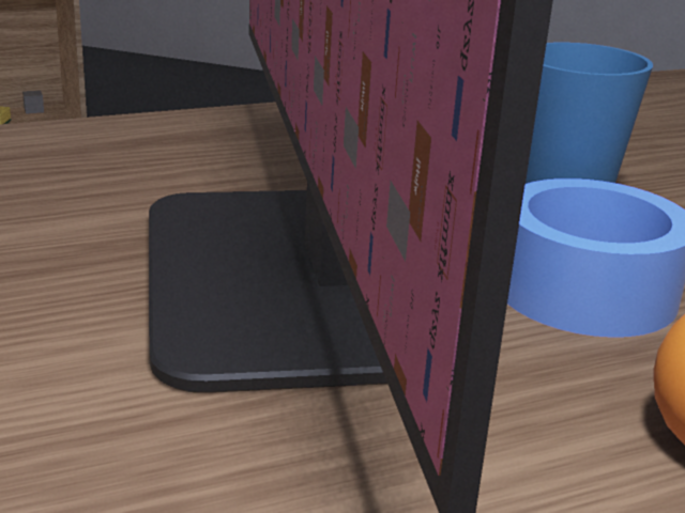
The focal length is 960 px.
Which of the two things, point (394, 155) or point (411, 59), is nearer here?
point (411, 59)

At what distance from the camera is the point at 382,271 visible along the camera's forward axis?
1.059ft

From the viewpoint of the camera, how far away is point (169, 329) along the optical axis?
46.5 centimetres

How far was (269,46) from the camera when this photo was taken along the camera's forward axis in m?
0.622

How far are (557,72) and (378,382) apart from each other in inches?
8.97

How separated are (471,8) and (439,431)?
11.2 cm

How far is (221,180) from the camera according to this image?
2.201 feet

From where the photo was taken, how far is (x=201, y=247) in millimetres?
549

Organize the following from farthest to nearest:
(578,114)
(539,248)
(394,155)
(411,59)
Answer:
1. (578,114)
2. (539,248)
3. (394,155)
4. (411,59)

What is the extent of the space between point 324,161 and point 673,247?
0.191 m

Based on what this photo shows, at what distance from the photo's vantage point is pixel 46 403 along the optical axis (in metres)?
0.421

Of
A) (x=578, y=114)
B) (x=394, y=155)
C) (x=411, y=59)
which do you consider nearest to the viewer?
(x=411, y=59)

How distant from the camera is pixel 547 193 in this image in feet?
1.827

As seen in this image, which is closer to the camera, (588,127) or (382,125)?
(382,125)

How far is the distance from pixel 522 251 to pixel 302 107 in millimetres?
138

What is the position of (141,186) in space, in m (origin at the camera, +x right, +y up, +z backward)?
(-0.138, 0.048, -0.653)

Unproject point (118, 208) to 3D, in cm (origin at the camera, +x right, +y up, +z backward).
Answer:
(-14.5, 3.1, -61.6)

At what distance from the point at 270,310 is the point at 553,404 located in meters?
0.146

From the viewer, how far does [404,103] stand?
288 mm

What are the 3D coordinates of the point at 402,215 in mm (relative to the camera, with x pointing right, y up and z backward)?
(18, 13, -294)

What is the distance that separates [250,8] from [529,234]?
33.5 centimetres

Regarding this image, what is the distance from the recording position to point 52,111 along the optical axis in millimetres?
2144

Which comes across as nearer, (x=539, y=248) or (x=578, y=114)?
(x=539, y=248)
